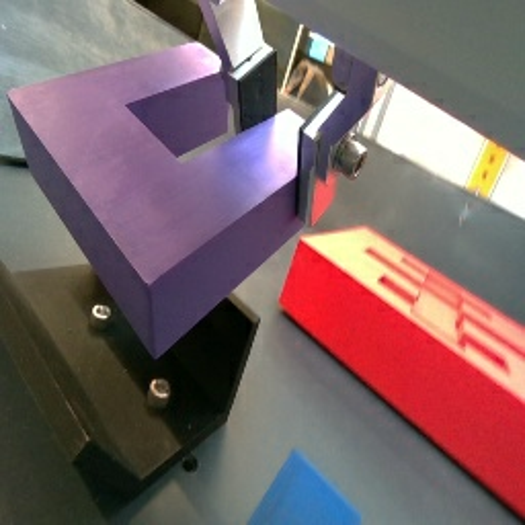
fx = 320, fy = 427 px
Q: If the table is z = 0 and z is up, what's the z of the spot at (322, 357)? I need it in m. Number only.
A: 0.000
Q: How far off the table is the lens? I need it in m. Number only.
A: 0.110
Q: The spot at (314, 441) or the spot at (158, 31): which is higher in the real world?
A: spot at (158, 31)
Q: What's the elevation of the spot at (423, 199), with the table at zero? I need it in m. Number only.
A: 0.116
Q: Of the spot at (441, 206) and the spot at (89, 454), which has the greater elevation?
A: spot at (441, 206)
